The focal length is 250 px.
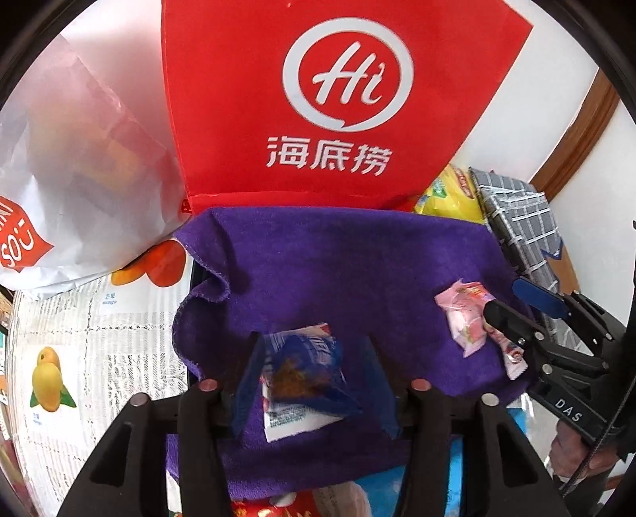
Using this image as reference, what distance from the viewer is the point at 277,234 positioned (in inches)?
8.20

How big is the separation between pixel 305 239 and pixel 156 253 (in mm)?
143

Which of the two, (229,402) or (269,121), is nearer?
(229,402)

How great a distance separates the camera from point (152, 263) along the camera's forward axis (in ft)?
0.62

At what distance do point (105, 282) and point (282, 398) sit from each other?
0.19 meters

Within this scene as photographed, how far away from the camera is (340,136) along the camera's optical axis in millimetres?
151

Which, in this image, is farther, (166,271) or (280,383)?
(166,271)

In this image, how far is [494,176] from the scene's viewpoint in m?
0.29

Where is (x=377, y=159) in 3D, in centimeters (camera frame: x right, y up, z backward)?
(5.0, 9.2, -17.2)

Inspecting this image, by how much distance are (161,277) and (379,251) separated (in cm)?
20.6

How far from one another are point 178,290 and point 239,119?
0.14 metres

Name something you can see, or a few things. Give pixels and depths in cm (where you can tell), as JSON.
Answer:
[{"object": "purple cloth", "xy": [337, 262], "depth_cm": 22.0}, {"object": "fruit-print sheet", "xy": [79, 338]}, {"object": "red Hi bag", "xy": [337, 99], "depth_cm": 12.5}, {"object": "white plastic bag", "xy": [59, 179]}, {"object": "pink candy packet", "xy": [462, 318], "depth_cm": 19.6}, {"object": "blue cookie packet", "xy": [306, 370], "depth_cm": 14.9}]

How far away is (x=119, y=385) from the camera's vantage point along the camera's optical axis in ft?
0.43

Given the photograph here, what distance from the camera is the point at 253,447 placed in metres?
0.12

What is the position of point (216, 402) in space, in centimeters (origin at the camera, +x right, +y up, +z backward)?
(-3.2, -4.2, -6.9)

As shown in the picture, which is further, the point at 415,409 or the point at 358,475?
the point at 358,475

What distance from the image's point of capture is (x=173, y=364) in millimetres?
154

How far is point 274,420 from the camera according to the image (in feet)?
0.42
